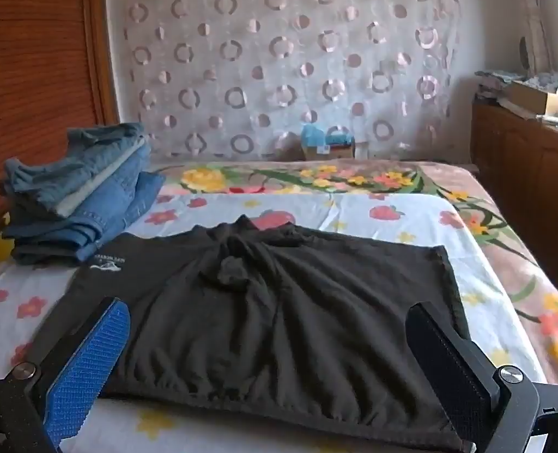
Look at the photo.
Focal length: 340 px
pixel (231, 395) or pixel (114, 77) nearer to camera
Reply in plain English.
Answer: Pixel (231, 395) sits closer.
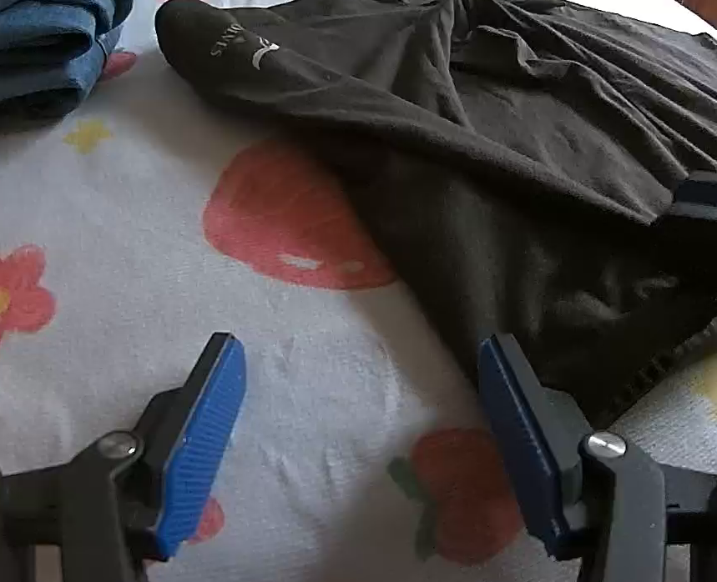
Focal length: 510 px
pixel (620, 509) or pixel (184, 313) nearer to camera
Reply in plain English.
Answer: Pixel (620, 509) sits closer.
